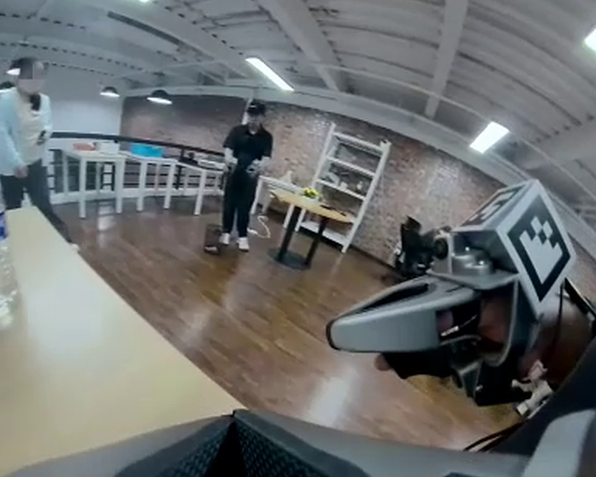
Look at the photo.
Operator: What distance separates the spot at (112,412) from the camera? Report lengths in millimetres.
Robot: 147
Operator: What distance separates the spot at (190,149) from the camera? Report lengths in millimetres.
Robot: 4078
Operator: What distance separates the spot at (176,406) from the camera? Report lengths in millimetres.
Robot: 193
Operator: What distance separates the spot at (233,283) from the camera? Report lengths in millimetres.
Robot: 1926
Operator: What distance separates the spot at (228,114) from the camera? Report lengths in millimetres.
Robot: 5045
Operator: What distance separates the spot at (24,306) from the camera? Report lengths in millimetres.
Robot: 186
